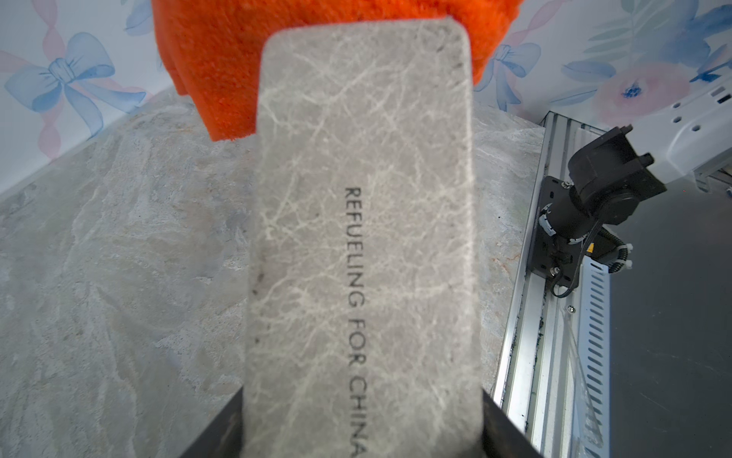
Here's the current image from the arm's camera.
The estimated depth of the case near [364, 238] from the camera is 6.9 centimetres.
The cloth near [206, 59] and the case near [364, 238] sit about 9.2 centimetres from each other.
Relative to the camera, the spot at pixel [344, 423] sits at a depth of 6.4 centimetres.
